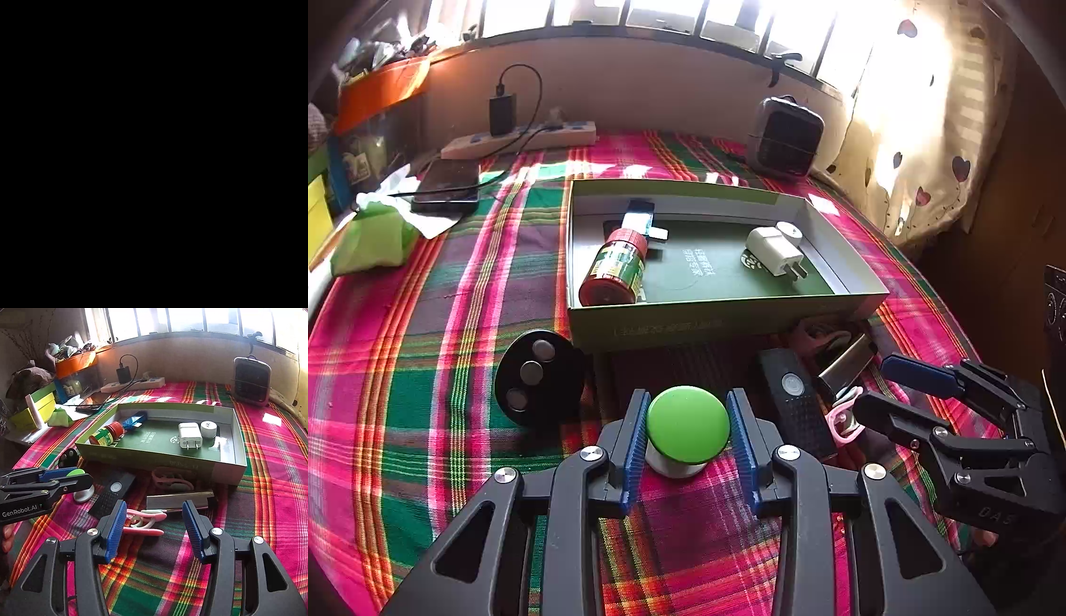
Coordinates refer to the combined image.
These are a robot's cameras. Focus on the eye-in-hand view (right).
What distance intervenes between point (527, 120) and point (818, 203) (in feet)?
1.764

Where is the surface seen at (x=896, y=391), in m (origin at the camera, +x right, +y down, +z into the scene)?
(0.165, 0.054, 0.181)

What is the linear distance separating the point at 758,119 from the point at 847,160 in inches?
13.38

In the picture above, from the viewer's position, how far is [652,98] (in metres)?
0.431

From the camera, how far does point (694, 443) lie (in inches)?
3.79

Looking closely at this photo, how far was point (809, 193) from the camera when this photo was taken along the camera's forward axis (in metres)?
0.424

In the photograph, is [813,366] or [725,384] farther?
[813,366]

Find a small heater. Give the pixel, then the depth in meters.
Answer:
(786, 138), 0.368 meters

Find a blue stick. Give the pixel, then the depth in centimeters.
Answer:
(639, 214), 22.0 centimeters

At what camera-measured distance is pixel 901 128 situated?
15.98 inches

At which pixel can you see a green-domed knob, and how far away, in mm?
[687,427], 100 mm

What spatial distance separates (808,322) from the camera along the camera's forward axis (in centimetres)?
18.0

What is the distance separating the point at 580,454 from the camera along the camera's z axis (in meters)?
0.077

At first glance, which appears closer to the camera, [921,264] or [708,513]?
[708,513]

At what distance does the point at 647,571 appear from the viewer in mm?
88

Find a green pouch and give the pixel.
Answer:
[369, 242]

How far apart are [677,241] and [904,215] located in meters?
0.586

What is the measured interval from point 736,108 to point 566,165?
0.392 metres

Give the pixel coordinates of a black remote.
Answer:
(796, 403)

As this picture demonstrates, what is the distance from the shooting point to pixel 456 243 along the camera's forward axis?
0.598 feet

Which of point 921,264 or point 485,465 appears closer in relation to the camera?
point 485,465

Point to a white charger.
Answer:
[775, 252]

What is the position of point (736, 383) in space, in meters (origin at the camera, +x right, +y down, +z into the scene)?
(0.028, 0.034, 0.160)
